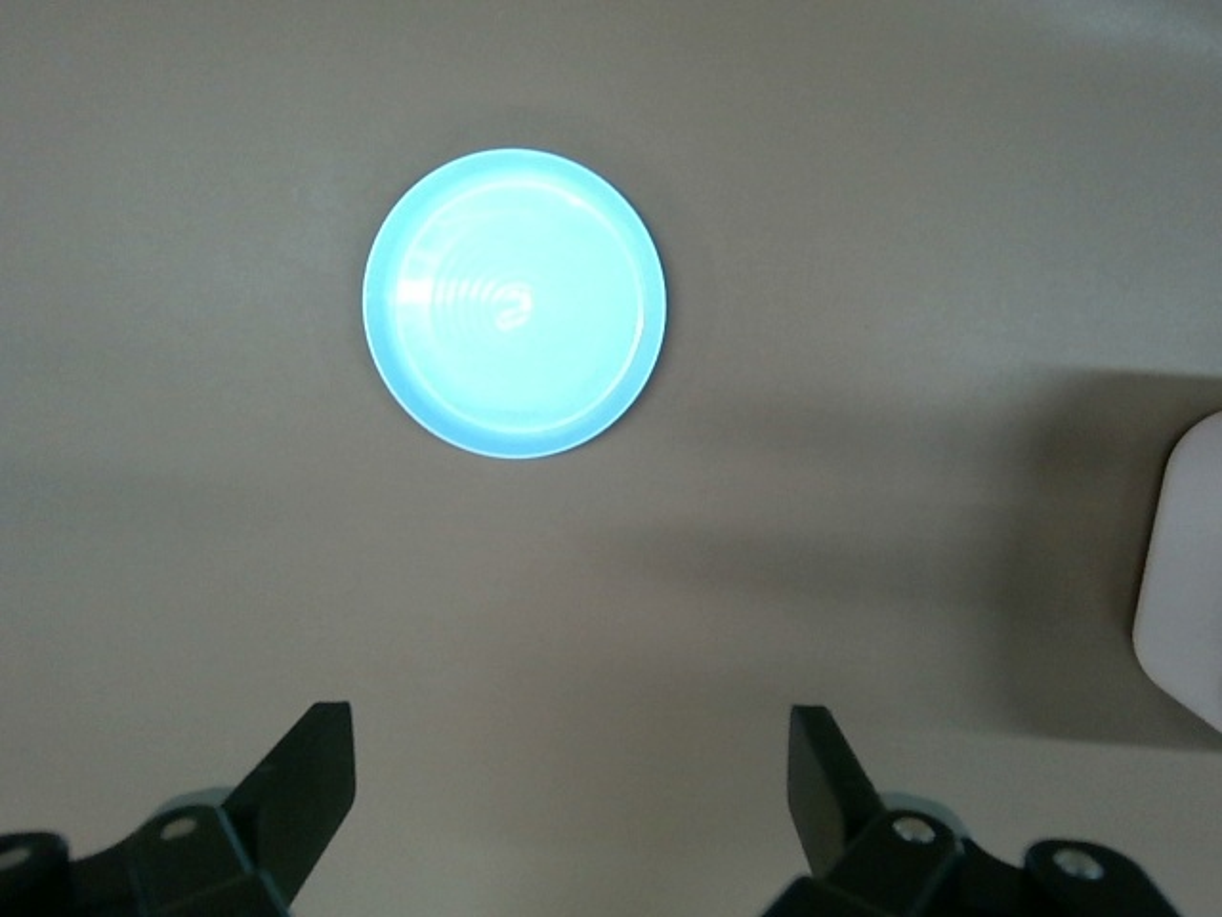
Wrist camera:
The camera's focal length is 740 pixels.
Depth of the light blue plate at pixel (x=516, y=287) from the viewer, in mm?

Approximately 461 millimeters.

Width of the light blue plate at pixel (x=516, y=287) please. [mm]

Approximately 183 millimeters.

